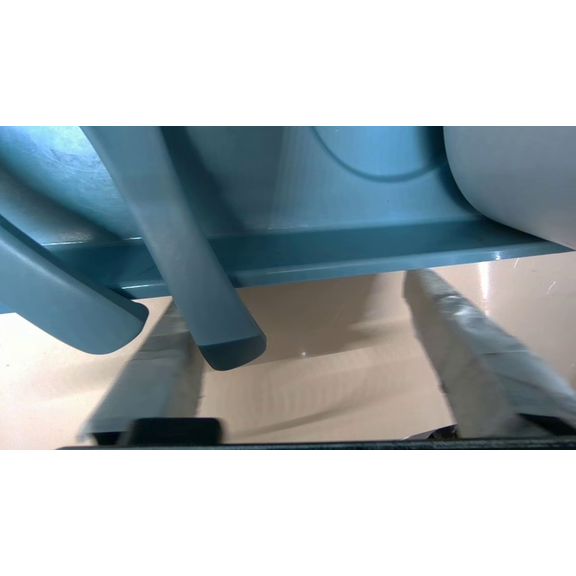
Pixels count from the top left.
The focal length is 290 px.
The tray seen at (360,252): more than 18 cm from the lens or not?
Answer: Nope
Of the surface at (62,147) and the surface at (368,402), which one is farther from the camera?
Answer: The surface at (368,402)
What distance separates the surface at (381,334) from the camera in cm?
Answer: Roughly 18.1 cm
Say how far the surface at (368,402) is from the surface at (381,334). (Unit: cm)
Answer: Roughly 6.0 cm
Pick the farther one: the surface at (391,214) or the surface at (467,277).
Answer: The surface at (467,277)
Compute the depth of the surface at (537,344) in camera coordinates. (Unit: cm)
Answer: Roughly 22.3 cm
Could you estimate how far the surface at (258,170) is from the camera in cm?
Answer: Roughly 10.2 cm
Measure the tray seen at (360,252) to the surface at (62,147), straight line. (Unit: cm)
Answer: Roughly 9.9 cm
